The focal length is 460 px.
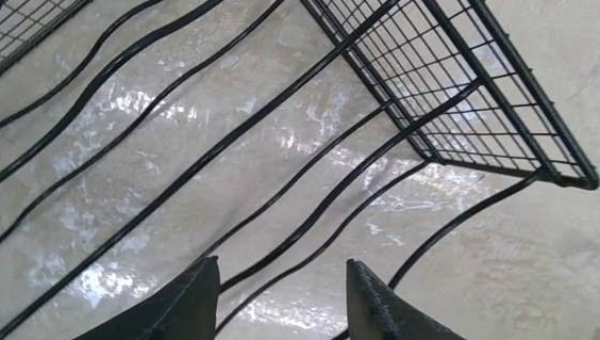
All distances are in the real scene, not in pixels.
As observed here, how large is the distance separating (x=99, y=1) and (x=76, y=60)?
0.04m

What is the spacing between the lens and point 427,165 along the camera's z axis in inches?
11.45

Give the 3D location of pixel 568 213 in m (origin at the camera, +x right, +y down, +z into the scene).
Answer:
(0.185, 0.030, 0.309)

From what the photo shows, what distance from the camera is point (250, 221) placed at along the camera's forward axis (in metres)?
0.28

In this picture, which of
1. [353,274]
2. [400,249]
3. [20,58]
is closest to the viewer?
[353,274]

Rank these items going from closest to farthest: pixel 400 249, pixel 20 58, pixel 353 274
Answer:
pixel 353 274 → pixel 20 58 → pixel 400 249

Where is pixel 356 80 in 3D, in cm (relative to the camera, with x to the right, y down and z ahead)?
(3.5, -5.4, 28.1)

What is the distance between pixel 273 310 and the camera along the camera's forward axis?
0.929ft

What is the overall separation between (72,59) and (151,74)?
43mm

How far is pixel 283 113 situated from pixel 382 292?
180mm

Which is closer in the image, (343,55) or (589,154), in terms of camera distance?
(343,55)

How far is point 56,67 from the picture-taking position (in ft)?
0.84

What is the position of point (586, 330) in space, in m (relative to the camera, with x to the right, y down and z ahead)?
(0.207, 0.116, 0.318)

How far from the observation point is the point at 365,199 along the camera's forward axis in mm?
287

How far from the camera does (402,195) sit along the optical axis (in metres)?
0.29

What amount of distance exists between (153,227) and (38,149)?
76 mm

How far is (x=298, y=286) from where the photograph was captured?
284mm

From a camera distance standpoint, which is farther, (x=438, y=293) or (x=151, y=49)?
(x=438, y=293)

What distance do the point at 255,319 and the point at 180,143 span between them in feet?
0.38

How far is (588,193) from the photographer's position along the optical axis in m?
0.31

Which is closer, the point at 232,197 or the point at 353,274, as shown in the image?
the point at 353,274

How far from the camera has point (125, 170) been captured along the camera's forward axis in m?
0.26
